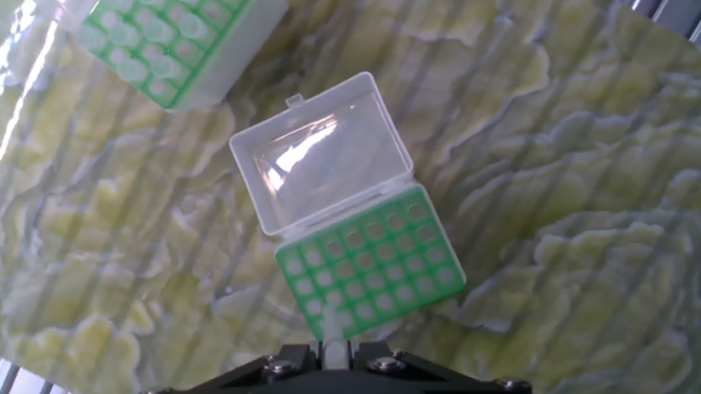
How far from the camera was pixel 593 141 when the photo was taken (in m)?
0.52

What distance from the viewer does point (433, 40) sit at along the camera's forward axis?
51.2 cm

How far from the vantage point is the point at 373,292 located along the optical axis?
416mm

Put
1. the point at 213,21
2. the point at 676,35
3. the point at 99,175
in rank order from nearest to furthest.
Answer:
1. the point at 213,21
2. the point at 676,35
3. the point at 99,175

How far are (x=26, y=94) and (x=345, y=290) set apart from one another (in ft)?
1.23

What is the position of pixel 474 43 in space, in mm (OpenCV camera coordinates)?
(114, -142, 511)

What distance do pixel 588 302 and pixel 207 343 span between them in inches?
15.31

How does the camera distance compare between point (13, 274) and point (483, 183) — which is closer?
point (483, 183)

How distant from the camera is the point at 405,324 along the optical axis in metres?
0.56

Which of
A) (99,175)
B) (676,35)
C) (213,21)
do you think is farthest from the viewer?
(99,175)

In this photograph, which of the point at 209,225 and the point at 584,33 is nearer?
the point at 584,33

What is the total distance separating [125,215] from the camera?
0.55m

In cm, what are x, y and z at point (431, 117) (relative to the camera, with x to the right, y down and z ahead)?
(7.7, -7.6, 52.3)

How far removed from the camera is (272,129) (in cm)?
45.0

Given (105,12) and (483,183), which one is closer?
(105,12)

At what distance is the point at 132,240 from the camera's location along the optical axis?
0.56 meters

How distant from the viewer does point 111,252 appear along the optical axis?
0.56 meters

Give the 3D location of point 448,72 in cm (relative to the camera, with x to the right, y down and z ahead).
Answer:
(9.1, -11.7, 51.6)

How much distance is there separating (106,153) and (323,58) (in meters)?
0.23

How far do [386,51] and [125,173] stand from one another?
0.924 ft

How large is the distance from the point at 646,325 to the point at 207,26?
1.616ft

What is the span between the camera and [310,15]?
0.51 meters

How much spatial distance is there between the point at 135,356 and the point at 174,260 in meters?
0.12
